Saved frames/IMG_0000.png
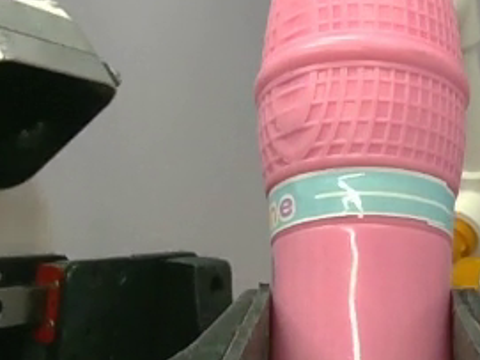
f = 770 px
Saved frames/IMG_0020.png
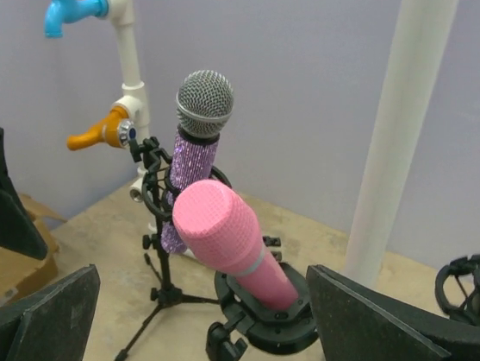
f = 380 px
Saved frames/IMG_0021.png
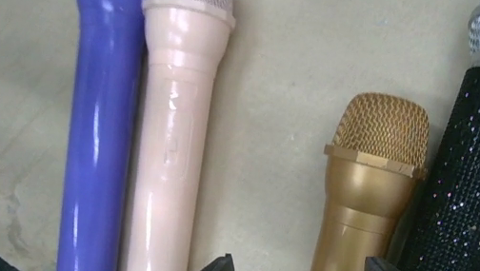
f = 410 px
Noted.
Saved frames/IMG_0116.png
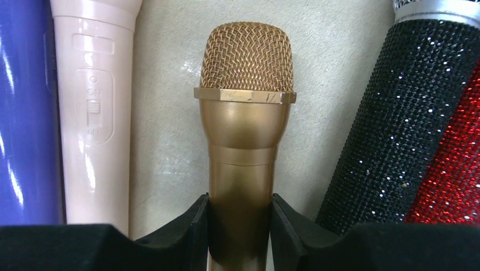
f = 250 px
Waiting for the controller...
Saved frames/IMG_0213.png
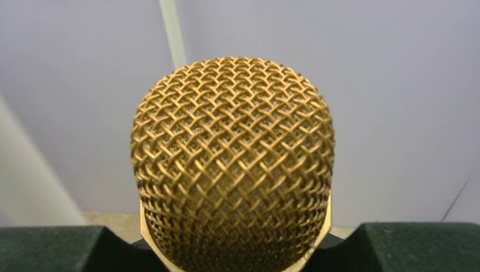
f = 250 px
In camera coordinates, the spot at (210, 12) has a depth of 42.4 cm.
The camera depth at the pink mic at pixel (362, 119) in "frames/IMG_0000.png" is 12.4 cm.
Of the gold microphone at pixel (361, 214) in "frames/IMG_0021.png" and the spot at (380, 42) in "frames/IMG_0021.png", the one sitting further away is the spot at (380, 42) in "frames/IMG_0021.png".
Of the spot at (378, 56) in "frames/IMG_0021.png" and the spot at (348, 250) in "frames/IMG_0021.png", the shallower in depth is the spot at (348, 250) in "frames/IMG_0021.png".
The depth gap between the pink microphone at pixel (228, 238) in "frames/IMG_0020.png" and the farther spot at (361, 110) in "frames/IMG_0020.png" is 44.3 cm.
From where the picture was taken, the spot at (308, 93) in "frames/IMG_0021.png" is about 23.6 cm away.
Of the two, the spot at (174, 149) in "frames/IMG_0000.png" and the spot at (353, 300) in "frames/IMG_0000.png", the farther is the spot at (174, 149) in "frames/IMG_0000.png".
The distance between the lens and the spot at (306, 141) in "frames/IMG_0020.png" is 73.7 cm.
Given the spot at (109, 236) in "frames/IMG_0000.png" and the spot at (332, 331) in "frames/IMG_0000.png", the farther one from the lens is the spot at (109, 236) in "frames/IMG_0000.png".
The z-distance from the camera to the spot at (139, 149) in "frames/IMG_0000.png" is 64.0 cm.
